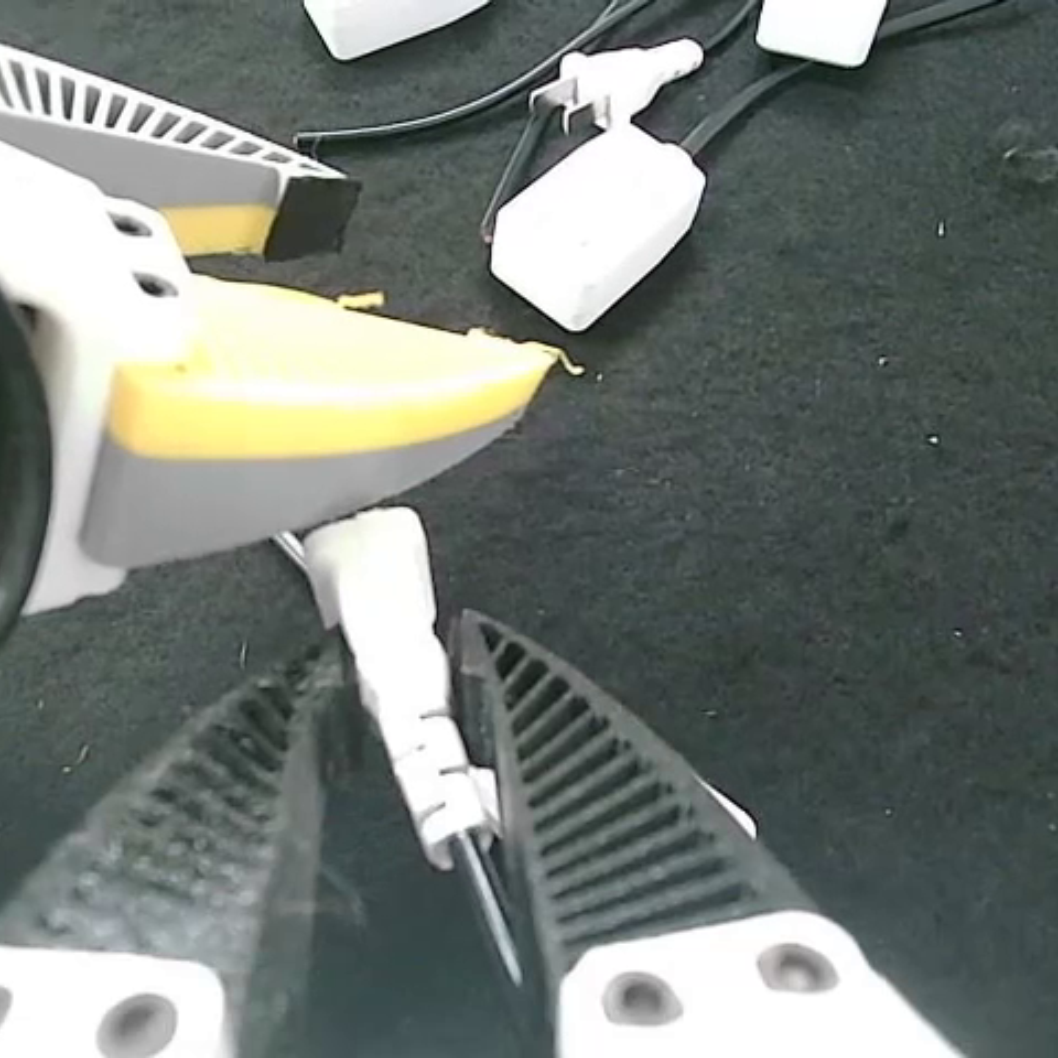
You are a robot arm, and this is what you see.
I'd like to know the width of the white plug at pixel column 589, row 230. Give it in inches.
Answer:
About 1.3 inches.
Compute the real length of the white plug at pixel column 589, row 230. Give it in inches.
Answer:
About 2.0 inches.
